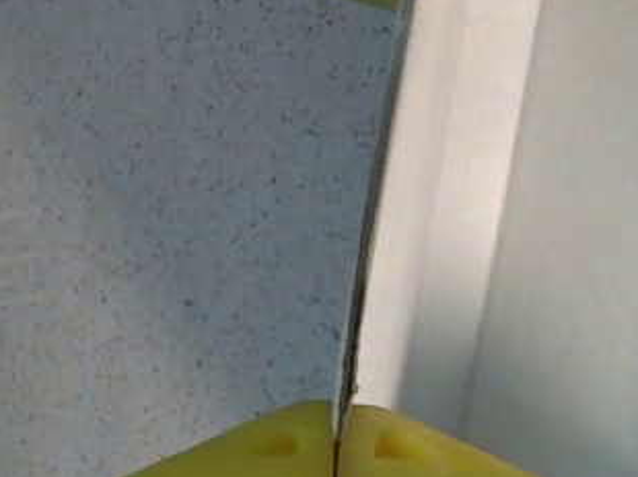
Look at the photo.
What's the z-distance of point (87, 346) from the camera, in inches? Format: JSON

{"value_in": 16.5}

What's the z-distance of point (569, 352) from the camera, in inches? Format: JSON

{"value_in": 9.5}

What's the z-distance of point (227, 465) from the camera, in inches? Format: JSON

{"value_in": 3.0}

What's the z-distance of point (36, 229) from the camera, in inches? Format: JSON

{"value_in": 17.2}

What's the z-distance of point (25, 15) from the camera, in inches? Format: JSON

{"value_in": 16.2}

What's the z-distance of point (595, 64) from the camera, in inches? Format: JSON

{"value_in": 8.5}

